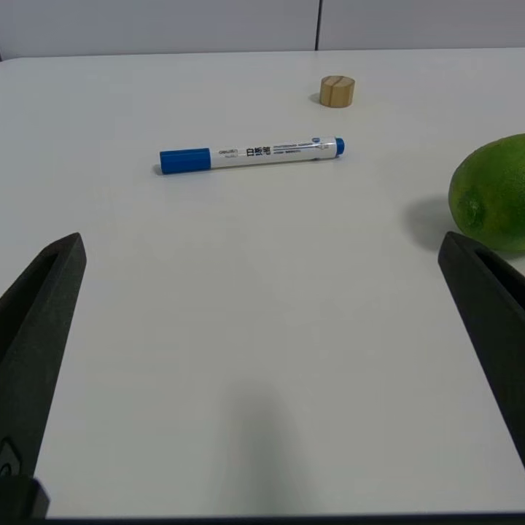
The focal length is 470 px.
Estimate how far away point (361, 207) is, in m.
0.324
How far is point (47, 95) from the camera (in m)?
0.493
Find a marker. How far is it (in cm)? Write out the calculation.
Pixel: (315, 148)
Edges: (161, 162), (344, 146)
Size in pixels = √((344 − 161)² + (162 − 146)²) = 184 px
Physical size ≈ 14.3 cm
Distance = focal length × physical size / size in pixels = 470 × 14.3 / 184 = 36.5 cm
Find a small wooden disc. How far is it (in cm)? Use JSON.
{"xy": [337, 86], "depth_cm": 44.0}
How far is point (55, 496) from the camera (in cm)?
18.2
